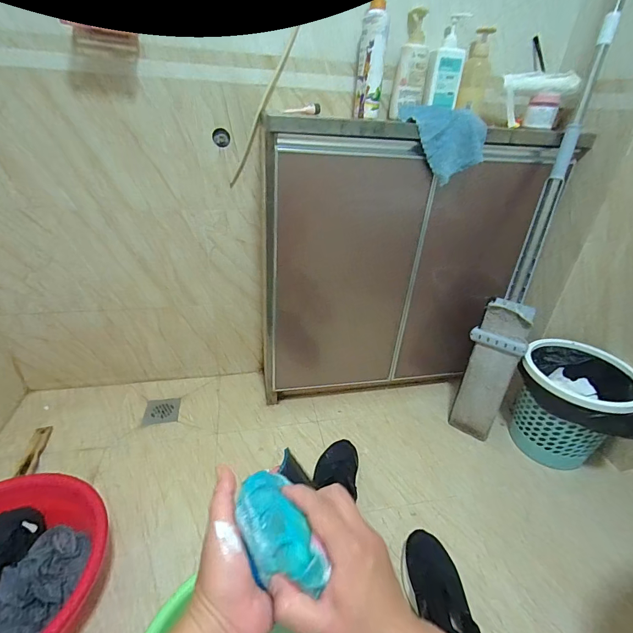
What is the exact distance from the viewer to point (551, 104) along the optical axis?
84.4 cm

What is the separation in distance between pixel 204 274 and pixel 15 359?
1.936 ft

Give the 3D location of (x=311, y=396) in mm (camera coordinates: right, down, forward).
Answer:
(-18, 259, 1162)

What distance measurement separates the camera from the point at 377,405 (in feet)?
3.770

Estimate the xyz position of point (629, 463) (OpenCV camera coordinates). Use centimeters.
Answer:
(86.2, 40.5, 99.1)

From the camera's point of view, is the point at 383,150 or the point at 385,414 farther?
the point at 385,414

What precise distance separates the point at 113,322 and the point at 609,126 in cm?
137.0

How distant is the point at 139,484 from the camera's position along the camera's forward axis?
88.3 centimetres

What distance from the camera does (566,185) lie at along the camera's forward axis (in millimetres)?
924

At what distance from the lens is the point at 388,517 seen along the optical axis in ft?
2.779

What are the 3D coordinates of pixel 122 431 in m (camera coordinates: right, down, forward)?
(-0.556, 0.330, 1.026)

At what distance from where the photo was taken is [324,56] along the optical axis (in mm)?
822

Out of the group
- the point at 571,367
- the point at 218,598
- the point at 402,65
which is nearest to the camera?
the point at 218,598

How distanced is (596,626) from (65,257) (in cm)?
141.6

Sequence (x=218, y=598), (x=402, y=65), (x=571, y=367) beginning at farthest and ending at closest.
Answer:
(x=571, y=367) > (x=402, y=65) > (x=218, y=598)

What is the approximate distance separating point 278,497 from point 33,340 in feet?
3.436

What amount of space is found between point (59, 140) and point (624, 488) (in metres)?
1.629

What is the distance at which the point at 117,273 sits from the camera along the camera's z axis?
38.71 inches

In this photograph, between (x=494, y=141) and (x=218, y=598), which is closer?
(x=218, y=598)

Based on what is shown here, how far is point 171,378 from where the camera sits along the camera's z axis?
1205 mm

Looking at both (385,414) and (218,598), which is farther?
(385,414)

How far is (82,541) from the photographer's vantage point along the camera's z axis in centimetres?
75.1

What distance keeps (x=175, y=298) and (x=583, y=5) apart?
1.279m
